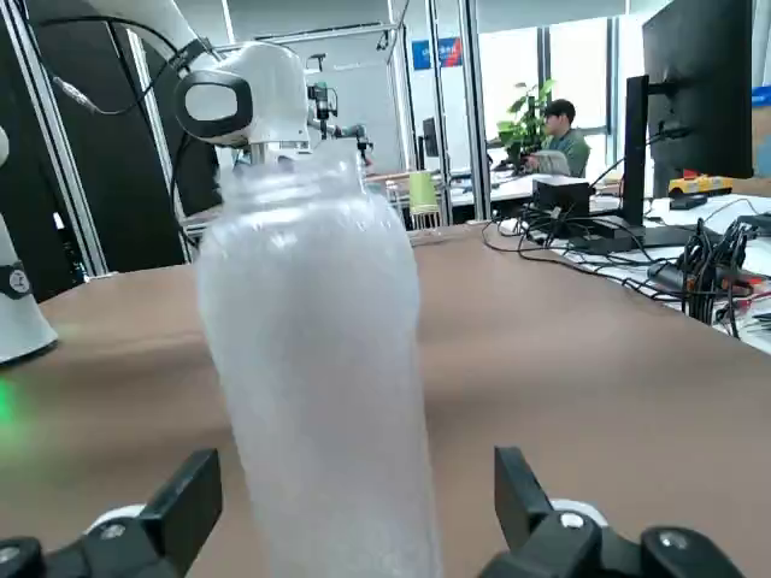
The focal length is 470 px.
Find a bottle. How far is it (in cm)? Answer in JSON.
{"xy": [319, 361], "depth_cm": 16.0}
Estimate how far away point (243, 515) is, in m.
0.341
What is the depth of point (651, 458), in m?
0.341
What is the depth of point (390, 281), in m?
0.166
